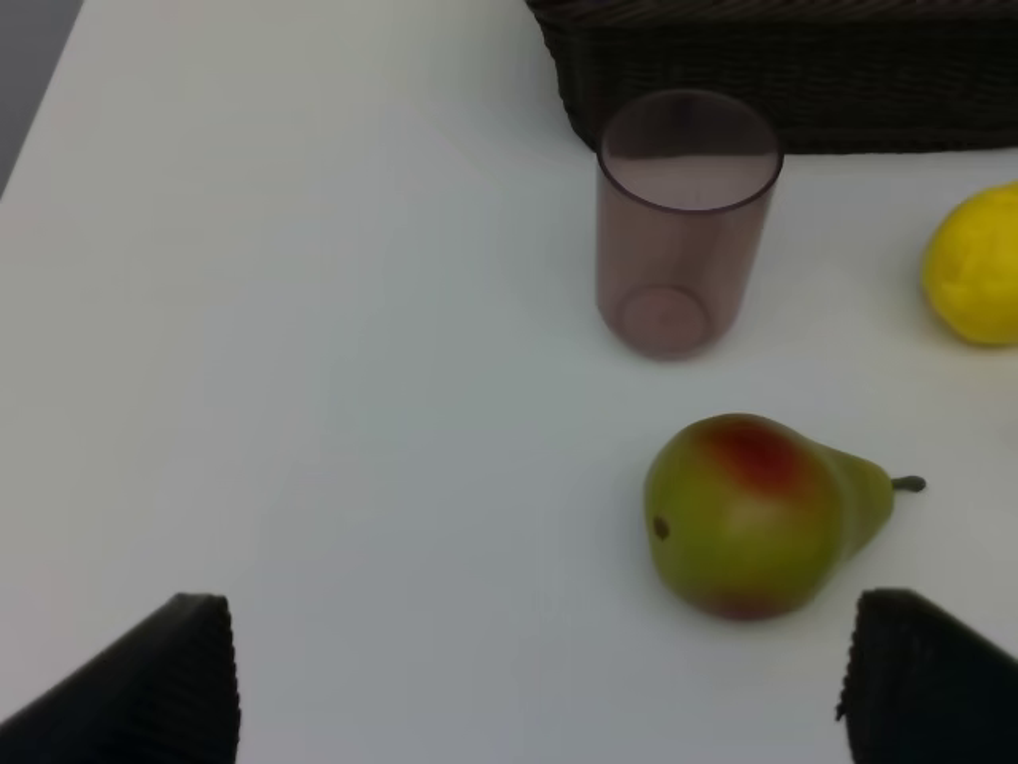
Query: Quick check: is the pear at pixel (756,513) less than 10 centimetres wide?
Result: yep
Query: Relative to where the lemon at pixel (979,263) is in the frame, is the pear at pixel (756,513) up or down?
Result: down
Query: The lemon at pixel (979,263) stays put; if you carried the cup at pixel (684,220) there, would you move it right or left across the image?
Result: right
Query: Does the cup at pixel (684,220) have a width smaller than 9 centimetres?
Result: yep
Query: Relative to the photo, should the pear at pixel (756,513) be pushed down or up so it arrives at the cup at pixel (684,220)?
Result: up
Query: Compared with the lemon at pixel (979,263), is the pear at pixel (756,513) further right or left in the photo?
Result: left
